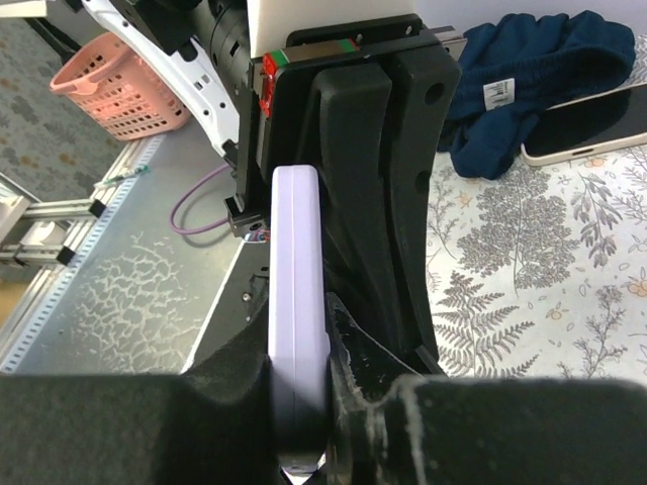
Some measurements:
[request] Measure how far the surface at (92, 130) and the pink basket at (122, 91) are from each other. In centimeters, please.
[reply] 156.0 centimeters
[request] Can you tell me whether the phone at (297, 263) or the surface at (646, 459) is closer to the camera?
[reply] The surface at (646, 459)
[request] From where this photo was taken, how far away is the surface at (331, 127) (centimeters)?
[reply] 13.0 centimeters
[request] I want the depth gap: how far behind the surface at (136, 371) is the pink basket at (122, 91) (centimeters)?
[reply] 26.9 centimeters
